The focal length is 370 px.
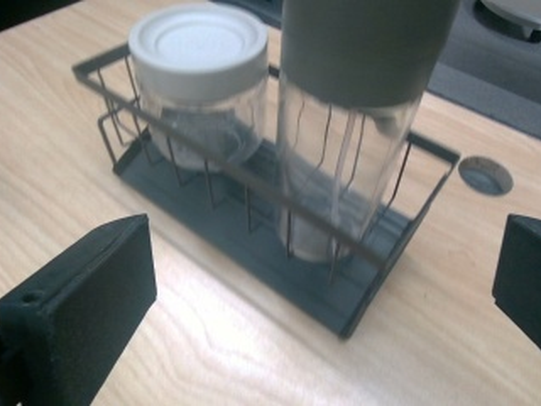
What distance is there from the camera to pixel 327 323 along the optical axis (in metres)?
0.237

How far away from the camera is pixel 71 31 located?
0.462 m

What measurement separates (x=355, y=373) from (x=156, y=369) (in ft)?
0.399

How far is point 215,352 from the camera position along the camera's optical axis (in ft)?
0.756

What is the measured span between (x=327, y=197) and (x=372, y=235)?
0.278ft

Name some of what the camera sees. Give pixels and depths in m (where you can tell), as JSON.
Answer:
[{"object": "worktop", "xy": [486, 176], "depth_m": 0.335}, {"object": "jar", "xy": [200, 80], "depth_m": 0.197}, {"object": "bottle", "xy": [357, 110], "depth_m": 0.144}, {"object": "rack", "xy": [289, 246]}]

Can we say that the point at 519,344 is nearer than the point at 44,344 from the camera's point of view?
No

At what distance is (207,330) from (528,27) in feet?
6.745

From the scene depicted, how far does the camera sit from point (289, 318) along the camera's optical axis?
242 mm

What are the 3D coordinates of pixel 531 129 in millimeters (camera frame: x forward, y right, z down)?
(1227, 915, -258)

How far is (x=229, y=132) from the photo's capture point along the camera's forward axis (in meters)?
0.224

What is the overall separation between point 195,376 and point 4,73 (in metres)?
0.388

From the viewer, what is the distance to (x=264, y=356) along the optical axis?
0.229 m

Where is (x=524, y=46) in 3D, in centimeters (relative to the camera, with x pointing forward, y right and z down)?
(154.2, 111.9, -68.9)

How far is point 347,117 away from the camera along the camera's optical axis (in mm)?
148

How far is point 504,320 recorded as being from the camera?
24.2 cm

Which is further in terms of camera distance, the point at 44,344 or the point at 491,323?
the point at 491,323

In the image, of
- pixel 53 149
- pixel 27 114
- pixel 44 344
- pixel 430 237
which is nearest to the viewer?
pixel 44 344
